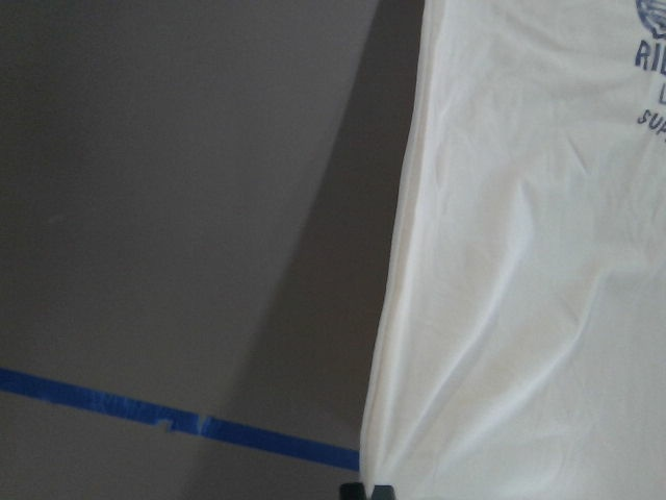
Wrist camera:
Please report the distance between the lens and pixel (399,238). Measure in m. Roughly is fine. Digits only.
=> 0.23
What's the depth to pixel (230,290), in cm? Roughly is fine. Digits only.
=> 24
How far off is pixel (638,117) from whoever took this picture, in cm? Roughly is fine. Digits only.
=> 27
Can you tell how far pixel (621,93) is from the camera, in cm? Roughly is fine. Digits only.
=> 27
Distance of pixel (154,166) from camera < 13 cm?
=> No.
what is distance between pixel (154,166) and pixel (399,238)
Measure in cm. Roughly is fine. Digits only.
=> 12
